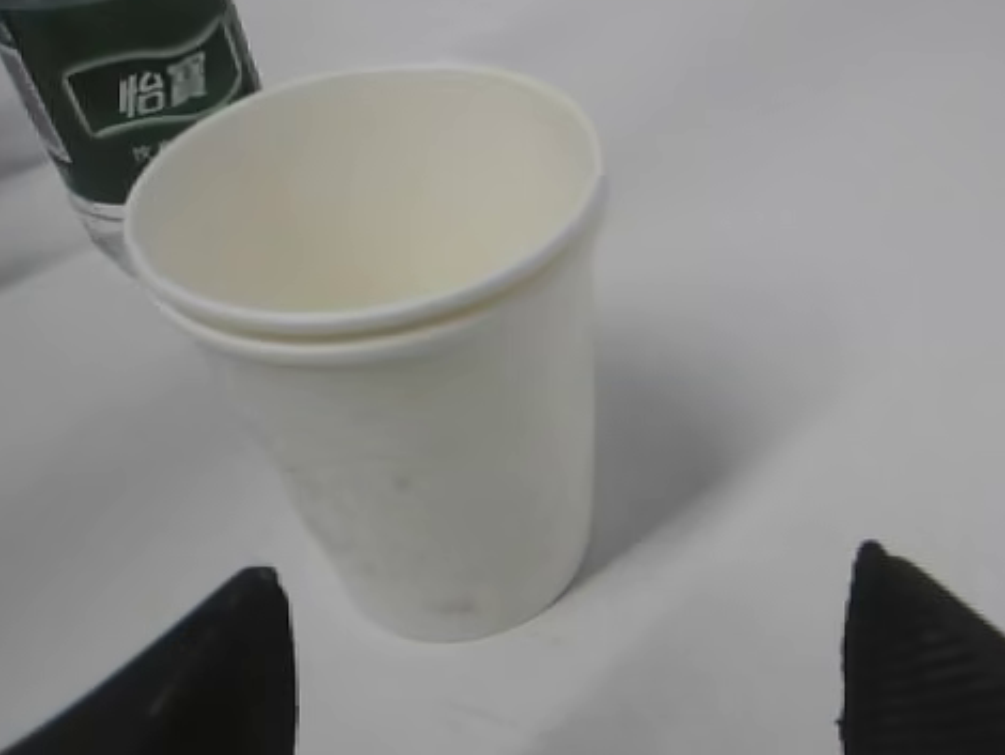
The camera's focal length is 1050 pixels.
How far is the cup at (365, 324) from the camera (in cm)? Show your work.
True span ≈ 9.9 cm
Edge pixels: (365, 71), (365, 612)
Span in pixels = 612 - 71 = 541 px
Depth = focal length · true span / span in pixels = 1050 · 9.9 / 541 = 19.2 cm
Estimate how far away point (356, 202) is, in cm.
18.3
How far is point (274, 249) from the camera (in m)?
0.177
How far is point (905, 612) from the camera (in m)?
0.103
